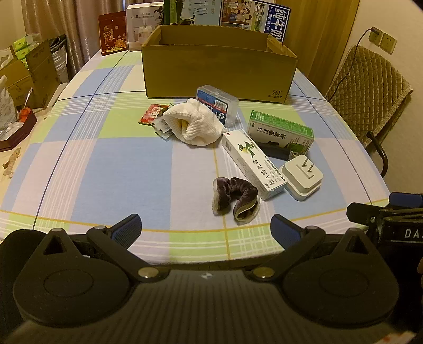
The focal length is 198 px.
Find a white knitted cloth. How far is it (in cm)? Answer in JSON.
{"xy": [193, 124], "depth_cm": 30.5}
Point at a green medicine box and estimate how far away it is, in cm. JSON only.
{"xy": [281, 132], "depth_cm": 30.9}
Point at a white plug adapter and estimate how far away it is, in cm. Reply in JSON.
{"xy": [302, 177], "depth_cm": 27.6}
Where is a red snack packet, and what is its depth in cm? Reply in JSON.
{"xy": [153, 112], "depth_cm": 37.4}
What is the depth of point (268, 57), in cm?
35.6
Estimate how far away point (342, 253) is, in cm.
6.0
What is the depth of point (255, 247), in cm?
23.6
